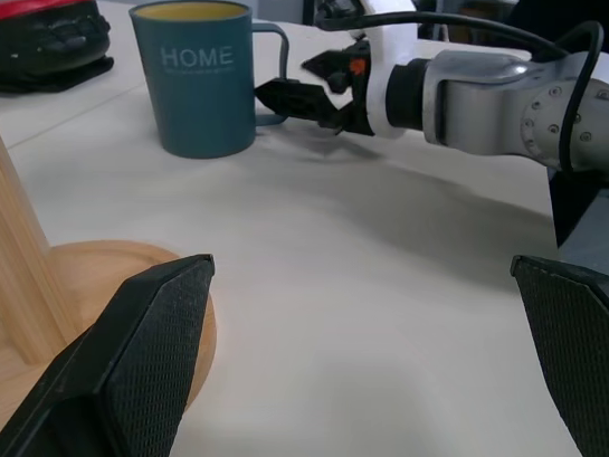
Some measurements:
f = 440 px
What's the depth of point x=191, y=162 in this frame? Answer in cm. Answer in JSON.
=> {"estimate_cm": 33.0}
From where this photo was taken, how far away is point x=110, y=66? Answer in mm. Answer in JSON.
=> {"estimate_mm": 507}
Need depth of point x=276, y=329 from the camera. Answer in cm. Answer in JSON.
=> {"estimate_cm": 20.2}
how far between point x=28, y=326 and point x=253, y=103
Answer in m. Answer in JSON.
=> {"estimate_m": 0.225}
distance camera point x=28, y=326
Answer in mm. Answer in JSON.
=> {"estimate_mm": 166}
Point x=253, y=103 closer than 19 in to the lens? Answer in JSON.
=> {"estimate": true}
